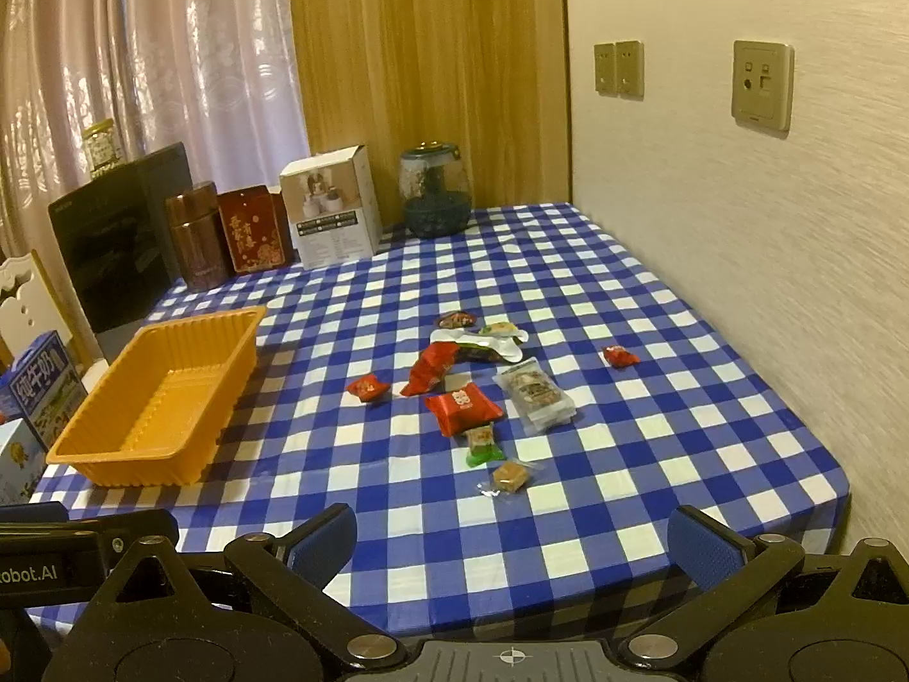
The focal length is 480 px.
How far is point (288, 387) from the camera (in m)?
0.508
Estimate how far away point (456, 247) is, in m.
0.788
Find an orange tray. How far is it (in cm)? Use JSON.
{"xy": [151, 423], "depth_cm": 46.6}
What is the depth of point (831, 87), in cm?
26.1
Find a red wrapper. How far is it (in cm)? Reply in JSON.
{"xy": [365, 387], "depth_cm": 46.3}
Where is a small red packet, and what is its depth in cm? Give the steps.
Pixel: (465, 408)
Endpoints: (457, 390), (471, 428)
Size in pixels = sqrt((471 - 457)**2 + (428 - 390)**2) = 40 px
True size ~ 3.6 cm
Depth = focal length * true size / size in pixels = 480 * 3.6 / 40 = 43.2 cm
